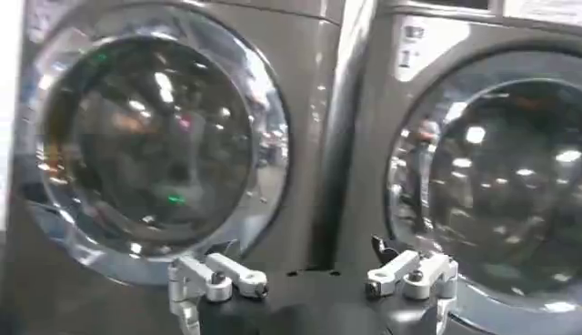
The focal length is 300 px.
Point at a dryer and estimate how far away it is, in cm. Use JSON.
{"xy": [176, 150], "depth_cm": 65.6}
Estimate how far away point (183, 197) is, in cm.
65.8
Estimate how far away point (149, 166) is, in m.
0.66
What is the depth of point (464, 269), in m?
0.55
